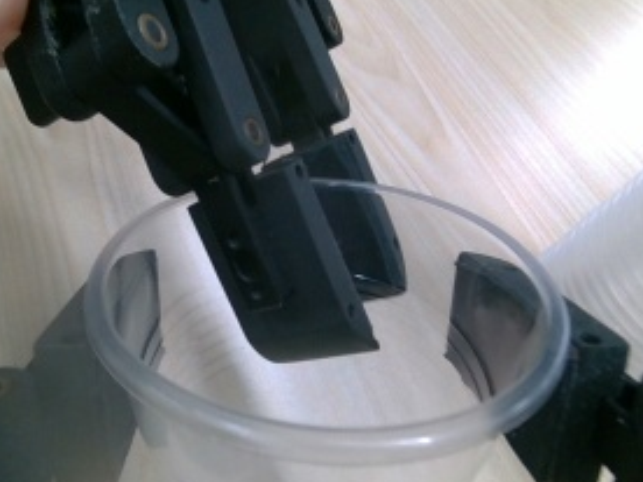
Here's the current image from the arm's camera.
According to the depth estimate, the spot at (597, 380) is three inches from the camera.
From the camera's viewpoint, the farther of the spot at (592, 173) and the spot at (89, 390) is the spot at (592, 173).
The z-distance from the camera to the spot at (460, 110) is eleven inches.
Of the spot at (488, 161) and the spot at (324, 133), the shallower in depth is the spot at (324, 133).
